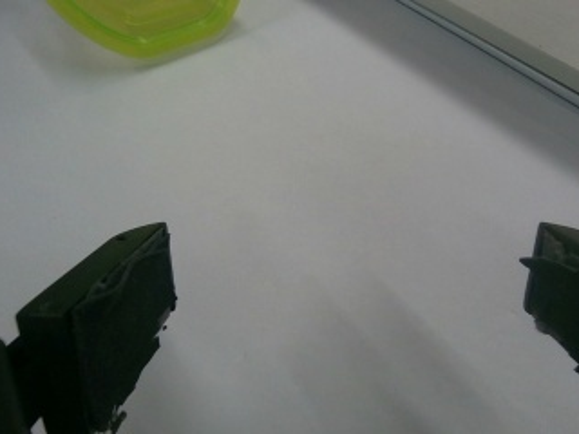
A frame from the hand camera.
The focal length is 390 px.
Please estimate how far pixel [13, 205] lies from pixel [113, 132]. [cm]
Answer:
5.2
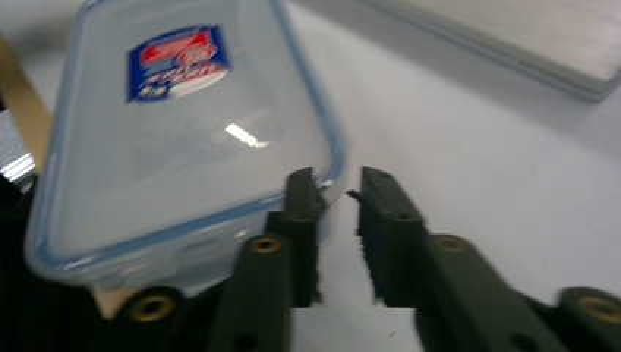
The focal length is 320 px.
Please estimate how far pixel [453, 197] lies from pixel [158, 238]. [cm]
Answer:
15.1
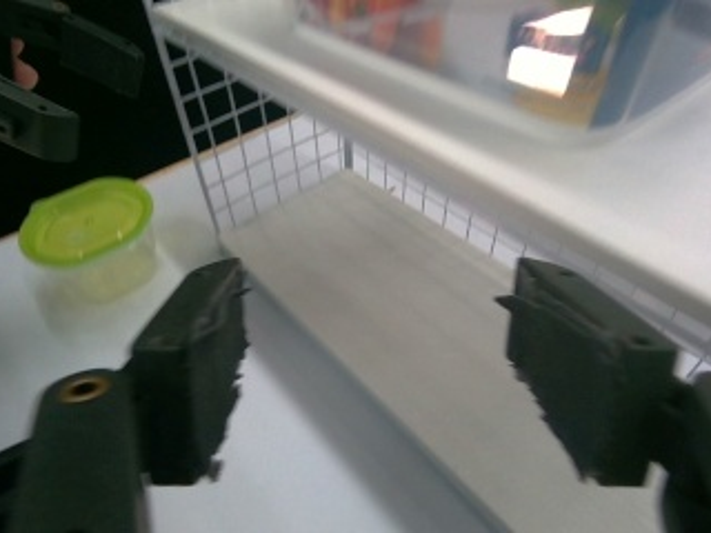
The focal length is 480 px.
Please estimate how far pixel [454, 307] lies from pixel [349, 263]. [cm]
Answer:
9.3
